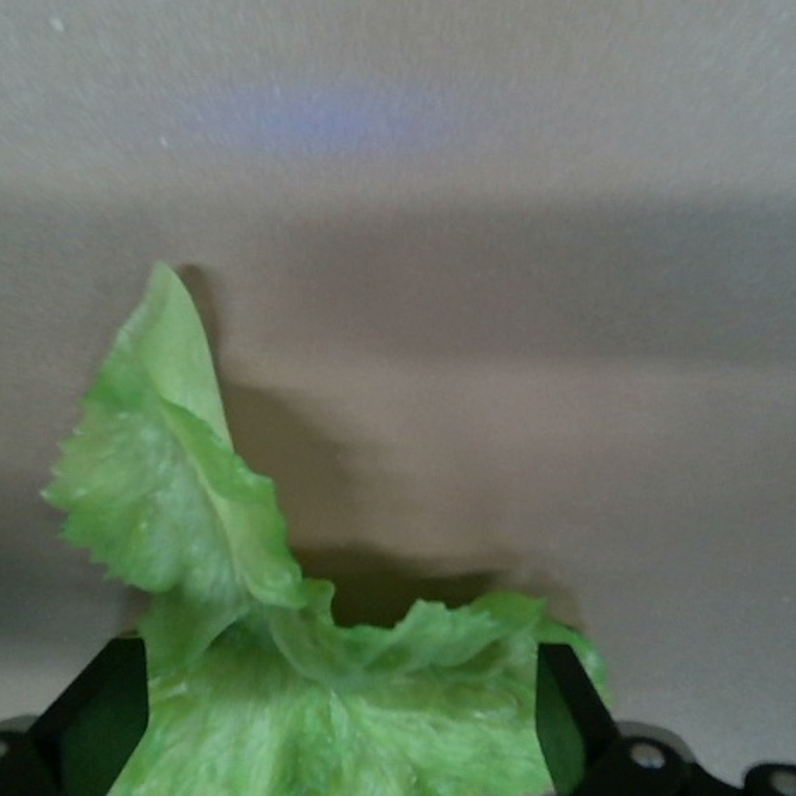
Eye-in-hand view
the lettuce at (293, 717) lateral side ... left
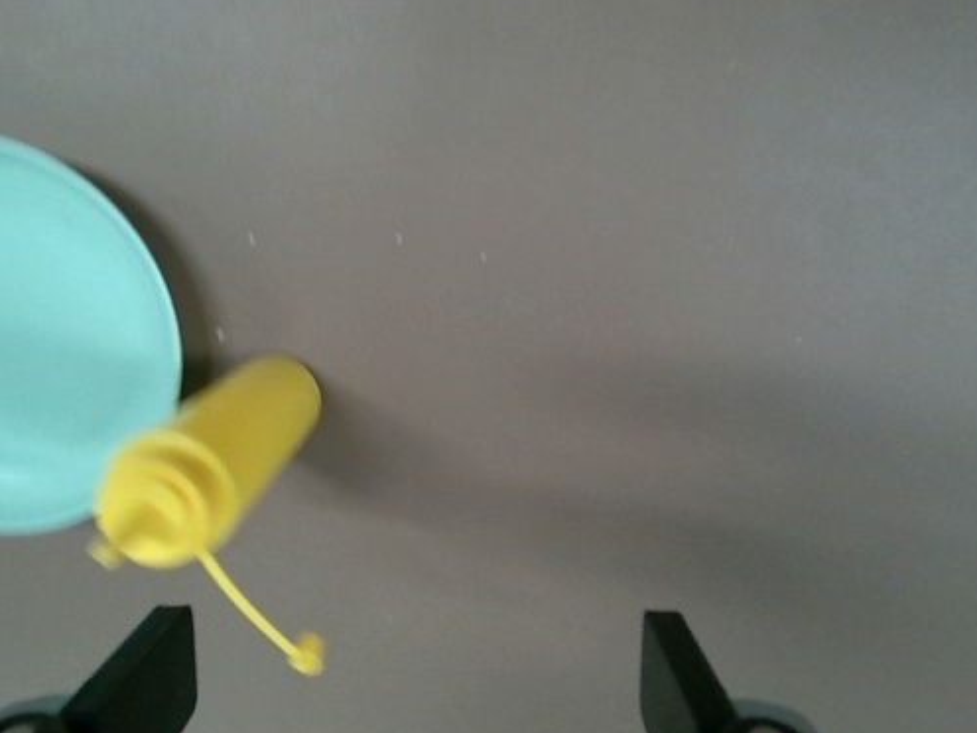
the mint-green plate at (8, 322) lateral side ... left
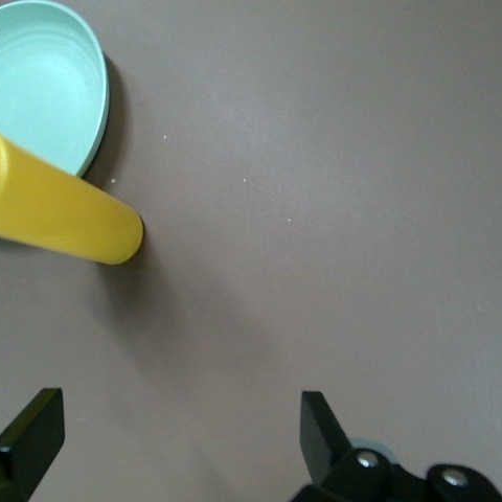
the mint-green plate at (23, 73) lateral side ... left
